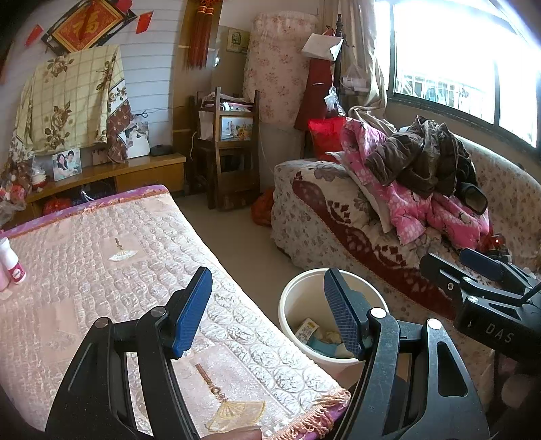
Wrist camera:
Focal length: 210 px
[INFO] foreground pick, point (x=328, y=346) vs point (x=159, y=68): point (x=328, y=346)
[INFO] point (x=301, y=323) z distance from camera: 590 millimeters
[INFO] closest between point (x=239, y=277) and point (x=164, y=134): point (x=239, y=277)
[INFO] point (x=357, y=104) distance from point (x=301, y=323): 1561 millimeters
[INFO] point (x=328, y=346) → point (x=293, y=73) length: 1766 millimeters
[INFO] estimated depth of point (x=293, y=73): 1358 millimeters
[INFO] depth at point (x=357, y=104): 1335 millimeters
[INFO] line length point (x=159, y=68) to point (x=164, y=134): 596 millimeters
